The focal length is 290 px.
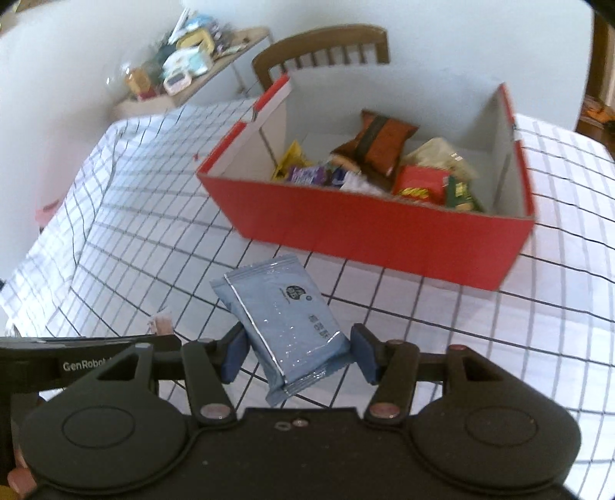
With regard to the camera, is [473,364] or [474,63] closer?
[473,364]

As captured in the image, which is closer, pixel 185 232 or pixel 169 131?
pixel 185 232

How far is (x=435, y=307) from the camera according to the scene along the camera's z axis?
0.230 metres

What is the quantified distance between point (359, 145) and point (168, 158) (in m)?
0.405

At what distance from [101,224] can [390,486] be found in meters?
0.621

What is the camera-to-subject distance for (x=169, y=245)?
369 mm

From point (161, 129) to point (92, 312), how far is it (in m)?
0.490

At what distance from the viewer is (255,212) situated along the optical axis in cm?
26.0

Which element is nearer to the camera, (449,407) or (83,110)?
(449,407)

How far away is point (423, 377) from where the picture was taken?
8.3 centimetres

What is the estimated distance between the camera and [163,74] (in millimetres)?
704

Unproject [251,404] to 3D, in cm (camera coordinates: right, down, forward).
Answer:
(-4.5, 12.7, 23.1)

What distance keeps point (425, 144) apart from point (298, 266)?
8.54 inches

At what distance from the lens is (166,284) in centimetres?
33.4

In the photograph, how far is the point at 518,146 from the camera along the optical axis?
0.543 ft

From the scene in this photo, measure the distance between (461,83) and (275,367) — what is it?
1.107 ft

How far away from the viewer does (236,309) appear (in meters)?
0.141

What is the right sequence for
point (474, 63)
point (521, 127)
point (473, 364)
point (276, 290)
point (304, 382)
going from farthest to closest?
1. point (474, 63)
2. point (521, 127)
3. point (276, 290)
4. point (304, 382)
5. point (473, 364)

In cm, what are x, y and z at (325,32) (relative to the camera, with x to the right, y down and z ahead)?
(7.4, -72.4, 68.8)

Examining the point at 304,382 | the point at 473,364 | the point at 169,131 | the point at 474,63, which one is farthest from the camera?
the point at 474,63

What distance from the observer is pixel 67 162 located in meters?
0.633

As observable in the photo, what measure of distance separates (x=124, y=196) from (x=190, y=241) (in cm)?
28.0

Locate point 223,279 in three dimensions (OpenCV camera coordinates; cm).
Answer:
(-4.2, 0.9, 15.1)
